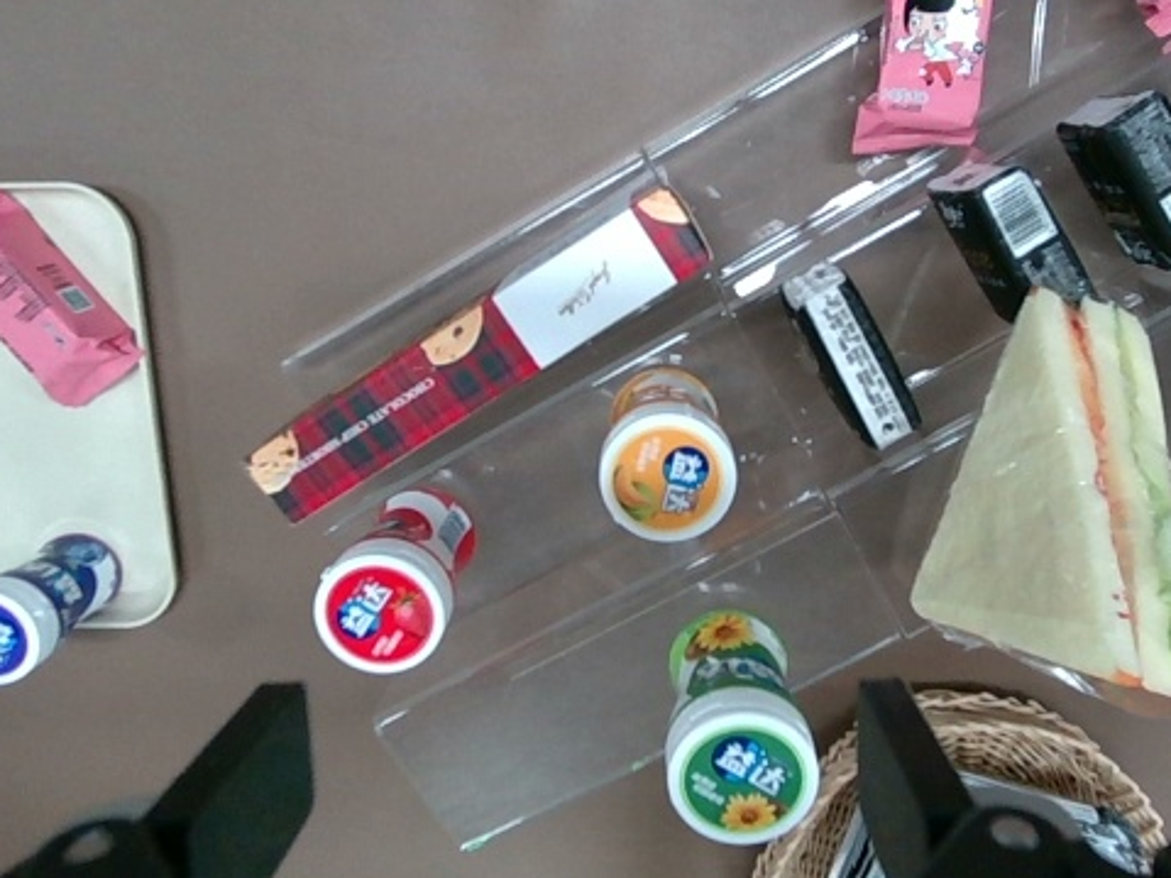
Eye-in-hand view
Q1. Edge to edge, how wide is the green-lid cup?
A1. About 0.050m.

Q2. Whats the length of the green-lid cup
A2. About 0.091m.

